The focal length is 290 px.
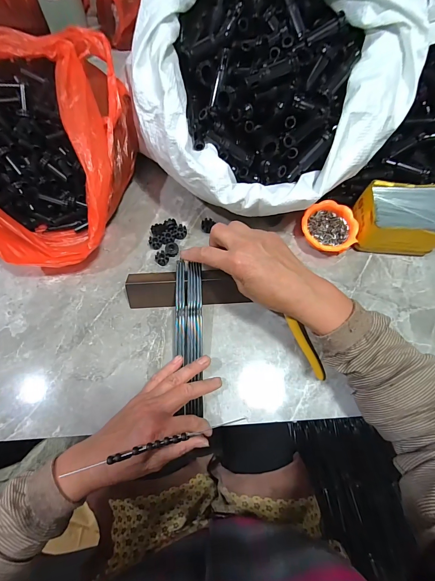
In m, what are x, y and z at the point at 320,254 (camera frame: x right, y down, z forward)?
(0.150, -0.051, 0.445)

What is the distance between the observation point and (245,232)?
1.112ft

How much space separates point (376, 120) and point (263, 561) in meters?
0.480

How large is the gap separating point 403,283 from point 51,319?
49.5 centimetres

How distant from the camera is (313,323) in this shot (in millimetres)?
312

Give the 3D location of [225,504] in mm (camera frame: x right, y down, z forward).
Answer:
(14, 373, 481)

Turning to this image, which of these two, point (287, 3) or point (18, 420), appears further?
point (287, 3)

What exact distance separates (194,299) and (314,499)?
41.1 centimetres

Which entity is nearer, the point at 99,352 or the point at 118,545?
the point at 99,352

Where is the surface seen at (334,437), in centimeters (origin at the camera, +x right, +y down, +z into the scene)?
(40.9, 52.0, 101.3)

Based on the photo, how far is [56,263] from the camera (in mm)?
380

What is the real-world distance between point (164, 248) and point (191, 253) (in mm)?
81

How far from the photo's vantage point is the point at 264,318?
0.401 meters

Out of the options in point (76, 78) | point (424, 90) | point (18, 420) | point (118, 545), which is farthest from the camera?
point (424, 90)

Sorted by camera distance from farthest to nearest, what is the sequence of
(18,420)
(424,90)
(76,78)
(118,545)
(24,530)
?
(424,90), (118,545), (76,78), (18,420), (24,530)

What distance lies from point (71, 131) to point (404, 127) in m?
0.486

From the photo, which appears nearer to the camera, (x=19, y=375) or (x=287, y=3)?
(x=19, y=375)

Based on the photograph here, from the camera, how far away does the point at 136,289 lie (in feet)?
1.271

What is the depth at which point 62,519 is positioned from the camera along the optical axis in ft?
0.881

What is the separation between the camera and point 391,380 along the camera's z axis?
0.296 meters

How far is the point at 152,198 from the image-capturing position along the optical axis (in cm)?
45.9

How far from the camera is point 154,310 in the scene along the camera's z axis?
39.4cm

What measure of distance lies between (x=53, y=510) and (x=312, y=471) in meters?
0.954
